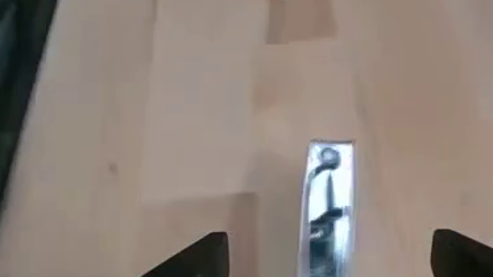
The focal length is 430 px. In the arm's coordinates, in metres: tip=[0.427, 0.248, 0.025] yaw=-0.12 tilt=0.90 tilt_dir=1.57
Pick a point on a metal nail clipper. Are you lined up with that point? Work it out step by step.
Metal nail clipper: pixel (322, 264)
Where the gripper would land if it went straight down: (342, 269)
Offset right in the picture ≈ -0.006 m
Offset up in the picture ≈ 0.001 m
Picture right, in the arm's axes = (cos(yaw), sin(yaw)) = (cos(-0.12), sin(-0.12)) = (0.993, -0.120)
Picture up, in the arm's axes = (-sin(yaw), cos(yaw)) = (0.120, 0.993)
Move = offset right × picture right + offset up × picture up = -0.006 × (0.993, -0.120) + 0.001 × (0.120, 0.993) = (-0.006, 0.002) m
New position = tip + move = (0.427, 0.248) + (-0.006, 0.002) = (0.421, 0.250) m
Distance to move = √((-0.006)² + 0.002²) = 0.006 m
Lined up (within 0.02 m)? 0.006 < 0.02, so yes
